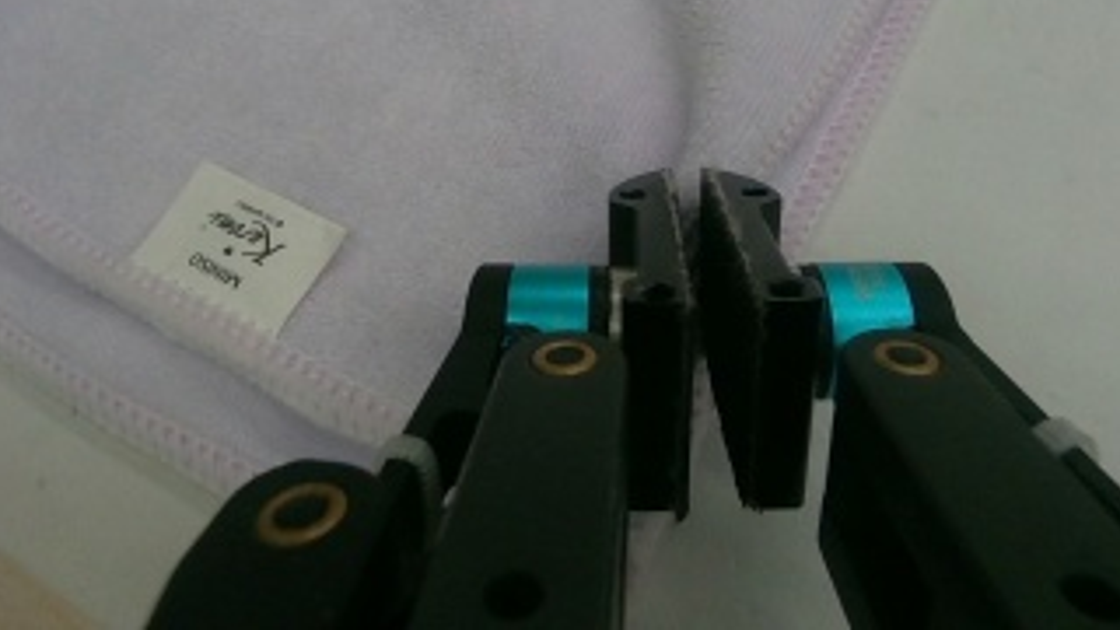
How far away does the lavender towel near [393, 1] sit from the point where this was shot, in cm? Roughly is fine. ~15 centimetres
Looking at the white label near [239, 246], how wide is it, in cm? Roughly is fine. ~2 centimetres
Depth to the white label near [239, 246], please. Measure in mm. ~124 millimetres
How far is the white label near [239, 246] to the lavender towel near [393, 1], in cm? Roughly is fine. ~5 centimetres
